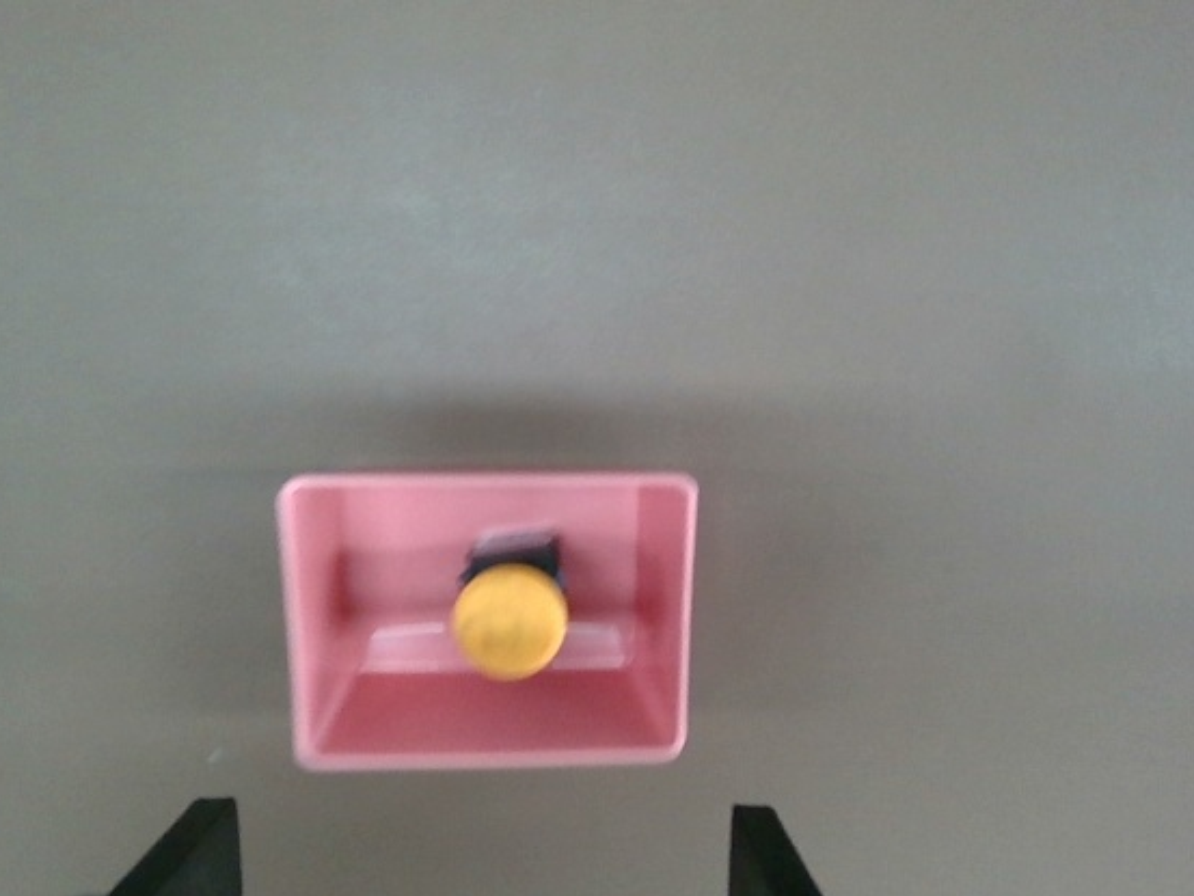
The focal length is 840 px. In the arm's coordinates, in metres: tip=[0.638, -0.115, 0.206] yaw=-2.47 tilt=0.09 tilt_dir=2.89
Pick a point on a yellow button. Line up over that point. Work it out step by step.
Yellow button: pixel (510, 609)
Where the gripper would land: (491, 628)
Error right in the image ~ 0.007 m
Error up in the image ~ 0.006 m
Image right, in the arm's axes = (cos(yaw), sin(yaw)) = (cos(-2.47), sin(-2.47)) = (-0.783, -0.622)
Image up, in the arm's axes = (-sin(yaw), cos(yaw)) = (0.622, -0.783)
Move = error right * image right + error up * image up = 0.007 * (-0.783, -0.622) + 0.006 * (0.622, -0.783) = (-0.002, -0.009) m
New position = tip + move = (0.638, -0.115) + (-0.002, -0.009) = (0.636, -0.124) m
Distance to move = sqrt((-0.002)**2 + (-0.009)**2) = 0.009 m
Lined up before moving (within 0.02 m)? 0.009 < 0.02, so yes
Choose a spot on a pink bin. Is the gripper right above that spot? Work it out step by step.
Pink bin: pixel (391, 696)
Where the gripper would land: (491, 628)
Error right in the image ~ -0.043 m
Error up in the image ~ -0.050 m
Image right, in the arm's axes = (cos(yaw), sin(yaw)) = (cos(-2.47), sin(-2.47)) = (-0.783, -0.622)
Image up, in the arm's axes = (-sin(yaw), cos(yaw)) = (0.622, -0.783)
Move = error right * image right + error up * image up = -0.043 * (-0.783, -0.622) + (-0.050) * (0.622, -0.783) = (0.003, 0.066) m
New position = tip + move = (0.638, -0.115) + (0.003, 0.066) = (0.641, -0.049) m
Distance to move = sqrt(0.003**2 + 0.066**2) = 0.066 m
Lined up (within 0.02 m)? 0.066 >= 0.02, so no
